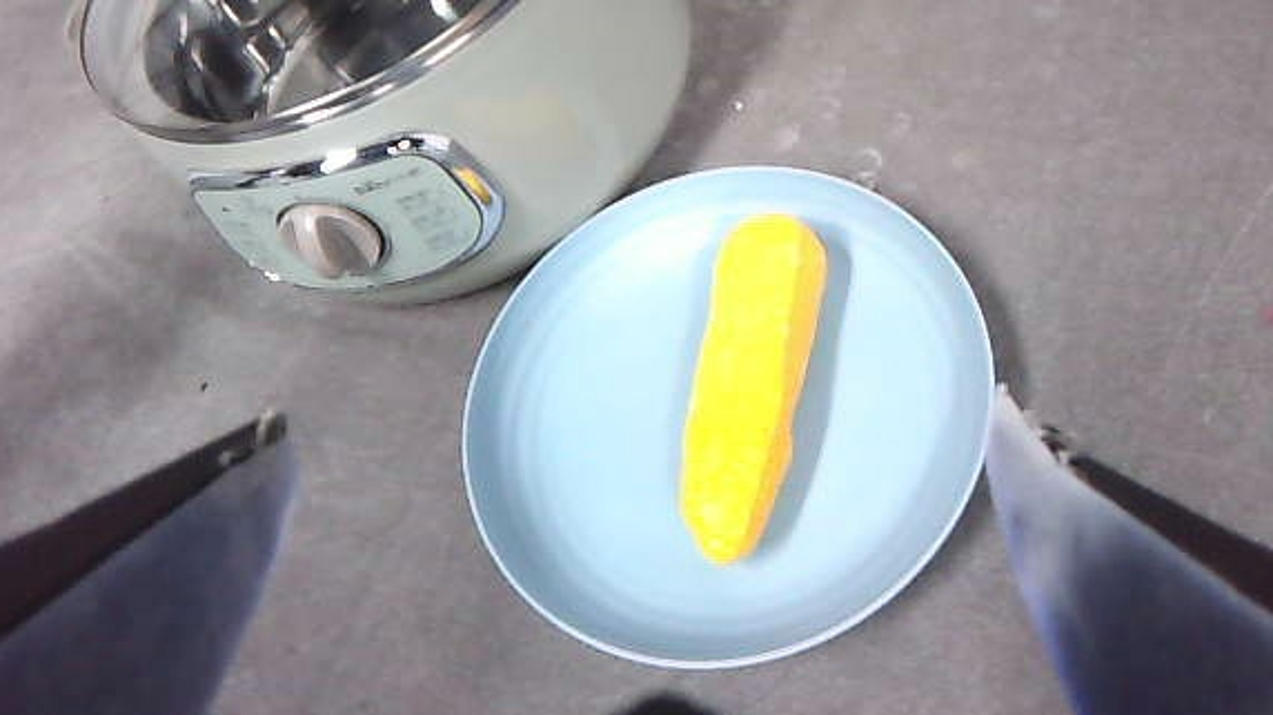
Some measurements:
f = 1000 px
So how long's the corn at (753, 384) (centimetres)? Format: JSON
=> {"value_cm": 13.0}
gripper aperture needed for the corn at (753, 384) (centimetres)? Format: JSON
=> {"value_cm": 3.9}
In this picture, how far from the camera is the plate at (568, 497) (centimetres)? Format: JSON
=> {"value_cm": 38.4}
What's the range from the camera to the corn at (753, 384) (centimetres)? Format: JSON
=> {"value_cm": 35.0}
